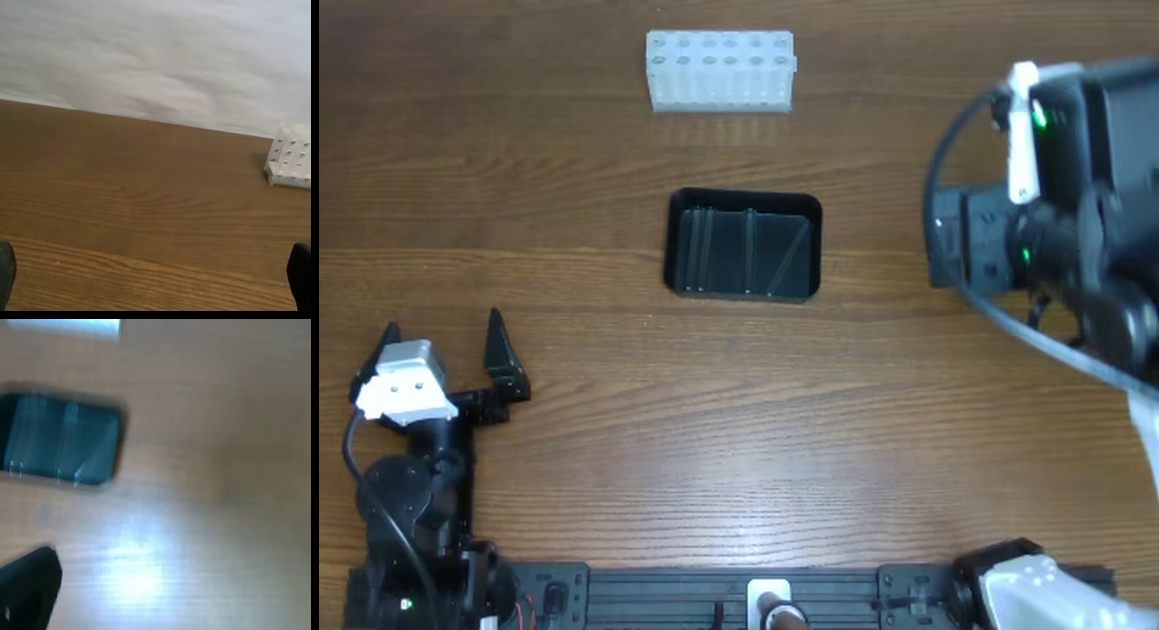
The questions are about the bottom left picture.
To center on the tray seen at [54, 439], the arm must translate left.
Along the tool axis, the tray seen at [54, 439] sits beyond the tool tip by 0.341 m.
